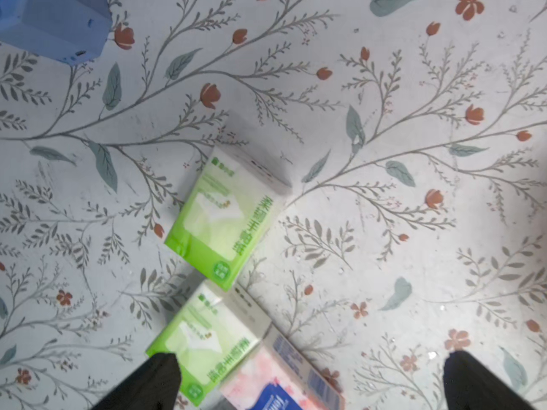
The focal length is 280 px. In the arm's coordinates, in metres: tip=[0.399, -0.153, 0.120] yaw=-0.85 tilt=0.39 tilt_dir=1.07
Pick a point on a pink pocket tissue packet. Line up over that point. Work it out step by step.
Pink pocket tissue packet: at (280, 392)
Going straight down, the gripper lands at: (327, 265)
Error right in the image ~ -0.029 m
Error up in the image ~ -0.073 m
Image right, in the arm's axes = (cos(yaw), sin(yaw)) = (cos(-0.85), sin(-0.85)) = (0.660, -0.751)
Image up, in the arm's axes = (-sin(yaw), cos(yaw)) = (0.751, 0.660)
Move = error right * image right + error up * image up = -0.029 * (0.660, -0.751) + (-0.073) * (0.751, 0.660) = (-0.074, -0.026) m
New position = tip + move = (0.399, -0.153) + (-0.074, -0.026) = (0.325, -0.179) m
Length of the move = sqrt((-0.074)**2 + (-0.026)**2) = 0.078 m
Lined up already (within 0.02 m)? 0.078 >= 0.02, so no
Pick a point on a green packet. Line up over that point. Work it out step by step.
Green packet: at (218, 326)
Going straight down, the gripper lands at: (327, 265)
Error right in the image ~ -0.070 m
Error up in the image ~ -0.033 m
Image right, in the arm's axes = (cos(yaw), sin(yaw)) = (cos(-0.85), sin(-0.85)) = (0.660, -0.751)
Image up, in the arm's axes = (-sin(yaw), cos(yaw)) = (0.751, 0.660)
Move = error right * image right + error up * image up = -0.070 * (0.660, -0.751) + (-0.033) * (0.751, 0.660) = (-0.071, 0.031) m
New position = tip + move = (0.399, -0.153) + (-0.071, 0.031) = (0.328, -0.122) m
Length of the move = sqrt((-0.071)**2 + 0.031**2) = 0.077 m
Lined up already (within 0.02 m)? 0.077 >= 0.02, so no
